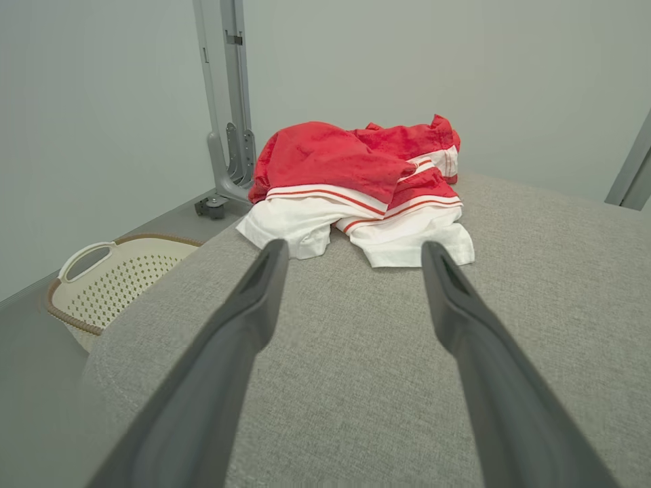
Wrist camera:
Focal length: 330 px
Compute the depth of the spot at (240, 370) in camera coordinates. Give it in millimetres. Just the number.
73

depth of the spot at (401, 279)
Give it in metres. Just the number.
0.284

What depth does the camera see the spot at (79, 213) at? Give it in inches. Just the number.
27.6

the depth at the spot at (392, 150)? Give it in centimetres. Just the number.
45.8

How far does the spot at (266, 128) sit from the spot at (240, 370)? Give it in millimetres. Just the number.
1014

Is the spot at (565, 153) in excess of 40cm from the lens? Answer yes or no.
yes

